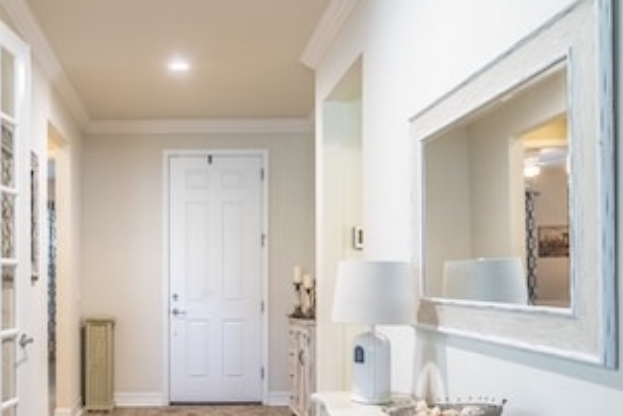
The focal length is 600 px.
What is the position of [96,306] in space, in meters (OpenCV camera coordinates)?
(-2.04, 0.93, 5.36)

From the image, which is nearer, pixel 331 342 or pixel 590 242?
pixel 590 242

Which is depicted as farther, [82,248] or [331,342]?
[82,248]

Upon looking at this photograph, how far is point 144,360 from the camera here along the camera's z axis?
5.39 meters

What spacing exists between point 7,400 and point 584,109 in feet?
8.26

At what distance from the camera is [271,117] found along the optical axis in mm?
5789

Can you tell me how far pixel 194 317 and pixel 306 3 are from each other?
3139 millimetres

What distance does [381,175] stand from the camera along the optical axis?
2.92m

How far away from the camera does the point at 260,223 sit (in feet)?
19.1

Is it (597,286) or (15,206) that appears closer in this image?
(597,286)

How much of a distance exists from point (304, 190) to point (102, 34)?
2734mm

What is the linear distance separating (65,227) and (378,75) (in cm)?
303

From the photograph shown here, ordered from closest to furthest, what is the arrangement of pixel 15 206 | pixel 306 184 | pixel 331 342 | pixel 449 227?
pixel 449 227, pixel 15 206, pixel 331 342, pixel 306 184

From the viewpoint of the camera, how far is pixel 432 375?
90.4 inches

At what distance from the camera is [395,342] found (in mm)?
2680

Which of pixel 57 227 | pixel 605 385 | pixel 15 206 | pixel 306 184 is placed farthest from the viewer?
pixel 306 184

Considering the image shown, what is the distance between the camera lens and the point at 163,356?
5419 mm

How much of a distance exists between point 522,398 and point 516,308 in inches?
9.8

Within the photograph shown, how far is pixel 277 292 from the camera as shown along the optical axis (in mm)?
5746

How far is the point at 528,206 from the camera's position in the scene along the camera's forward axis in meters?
1.76

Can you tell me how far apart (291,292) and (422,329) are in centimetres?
344

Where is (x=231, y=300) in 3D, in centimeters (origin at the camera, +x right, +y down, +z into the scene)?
(-78, 89, 564)

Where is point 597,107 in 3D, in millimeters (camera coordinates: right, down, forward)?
(594, -203, 1500)
